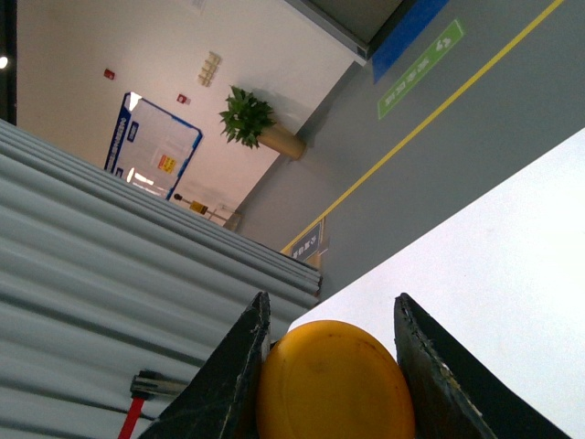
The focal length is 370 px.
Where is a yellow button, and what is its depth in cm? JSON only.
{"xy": [334, 385], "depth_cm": 7.6}
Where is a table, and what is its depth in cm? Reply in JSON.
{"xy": [512, 275], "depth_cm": 41.4}
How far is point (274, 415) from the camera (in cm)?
7.2
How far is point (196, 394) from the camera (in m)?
0.063
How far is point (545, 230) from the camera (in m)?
0.402
